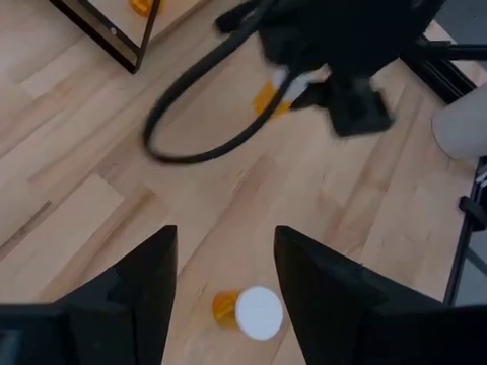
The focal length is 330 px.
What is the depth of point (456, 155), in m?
0.56
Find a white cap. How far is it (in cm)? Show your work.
Location: (260, 310)
Edge pixels: (259, 286), (259, 340)
Span in pixels = 340 − 286 = 54 px
Real span ≈ 4.5 cm
Depth = focal length × real span / span in pixels = 330 × 4.5 / 54 = 27.5 cm
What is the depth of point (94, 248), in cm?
31.9
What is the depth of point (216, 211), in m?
0.38
